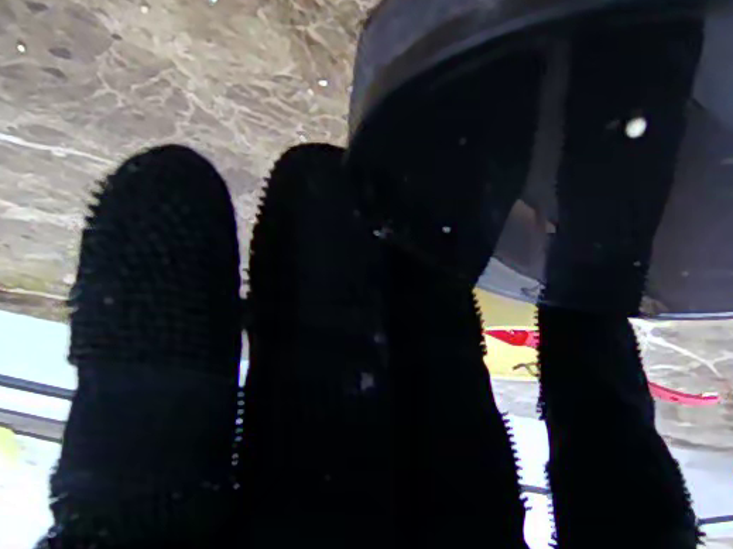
<question>What distance separates pixel <665, 225> from the camera in millimeters? Leave out the unit.</question>
<answer>103</answer>
<question>Estimate how far pixel <665, 225> lies from pixel <144, 312> in the physical scene. Report lengths in millimeters. Leave out the unit.</question>
<answer>69</answer>
<question>Along the viewing direction, how far away is pixel <26, 459> in millimeters? Leave out the unit.</question>
<answer>583</answer>
<question>Q: distance between pixel <451, 168> and pixel <304, 284> in millimeters? Leave out the unit.</question>
<answer>25</answer>
<question>Range to pixel <304, 284> in millimeters? Leave out the unit.</question>
<answer>106</answer>
<question>Kindly provide the distance between pixel <146, 462> and pixel <99, 479>. Report lengths in millimeters. Leave out the unit.</question>
<answer>5</answer>
